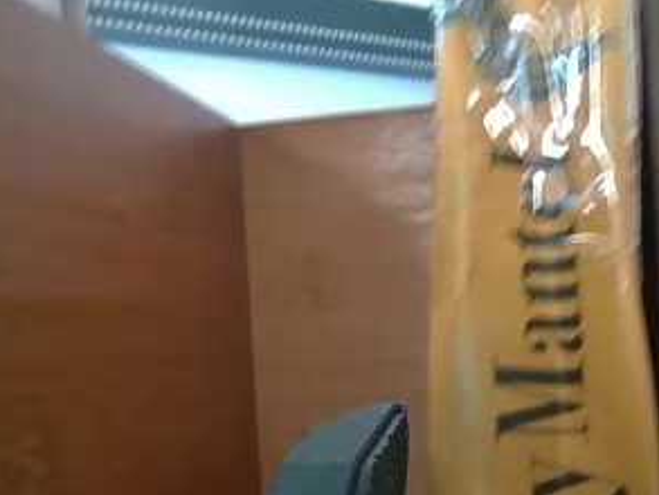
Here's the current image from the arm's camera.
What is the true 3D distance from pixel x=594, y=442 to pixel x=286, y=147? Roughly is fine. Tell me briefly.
Around 20 cm, point to point.
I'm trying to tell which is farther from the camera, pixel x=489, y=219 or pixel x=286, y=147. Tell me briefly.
Pixel x=286, y=147 lies farther out.
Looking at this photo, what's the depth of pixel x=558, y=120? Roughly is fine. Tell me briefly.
Around 10 cm.
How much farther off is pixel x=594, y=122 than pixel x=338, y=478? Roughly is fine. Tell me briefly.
Around 2 cm deeper.
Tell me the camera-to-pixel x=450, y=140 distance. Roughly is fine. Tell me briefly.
I'd estimate 11 cm.
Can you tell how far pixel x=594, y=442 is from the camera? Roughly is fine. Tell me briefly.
9 cm or so.
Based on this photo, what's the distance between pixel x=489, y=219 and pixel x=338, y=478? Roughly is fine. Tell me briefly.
Looks like 4 cm.
